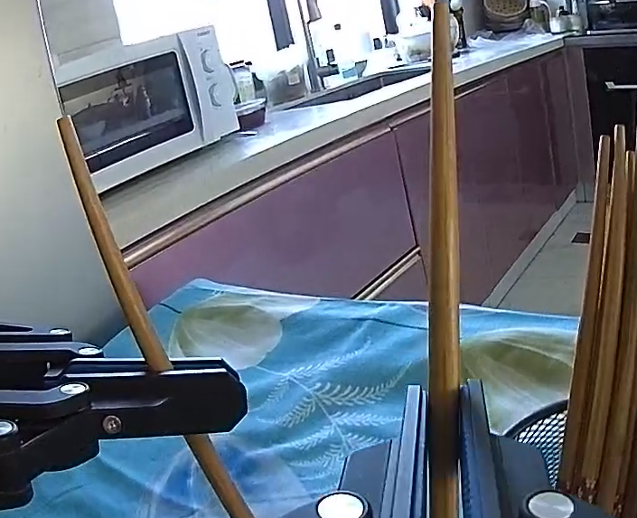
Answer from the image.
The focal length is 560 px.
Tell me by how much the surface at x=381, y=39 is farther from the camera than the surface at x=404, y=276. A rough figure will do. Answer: 0.9m
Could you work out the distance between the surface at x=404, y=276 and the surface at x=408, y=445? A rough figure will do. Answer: 1.2m
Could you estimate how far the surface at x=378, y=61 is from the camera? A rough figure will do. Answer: 2.0m
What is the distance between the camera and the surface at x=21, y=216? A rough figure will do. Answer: 0.6m
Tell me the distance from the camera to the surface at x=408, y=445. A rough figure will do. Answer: 0.1m
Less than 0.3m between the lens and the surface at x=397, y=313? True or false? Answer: false
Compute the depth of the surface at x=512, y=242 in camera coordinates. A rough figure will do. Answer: 1.9m
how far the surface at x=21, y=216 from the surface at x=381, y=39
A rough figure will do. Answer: 2.0m
